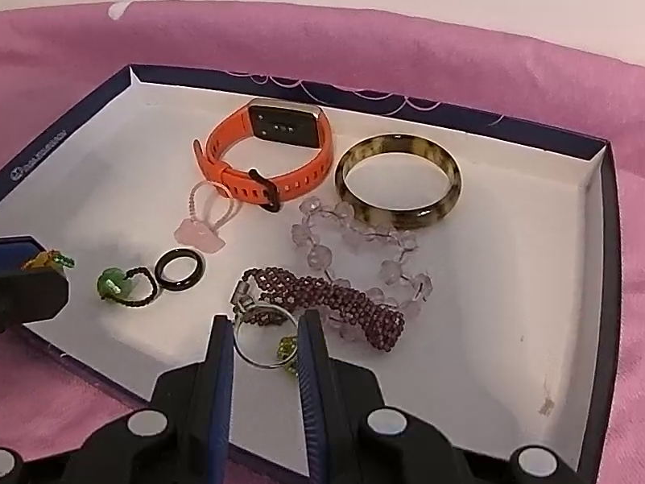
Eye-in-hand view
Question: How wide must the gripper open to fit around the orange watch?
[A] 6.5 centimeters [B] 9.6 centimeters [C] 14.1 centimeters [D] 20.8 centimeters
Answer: A

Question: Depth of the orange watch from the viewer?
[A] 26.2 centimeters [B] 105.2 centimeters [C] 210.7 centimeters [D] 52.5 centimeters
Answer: A

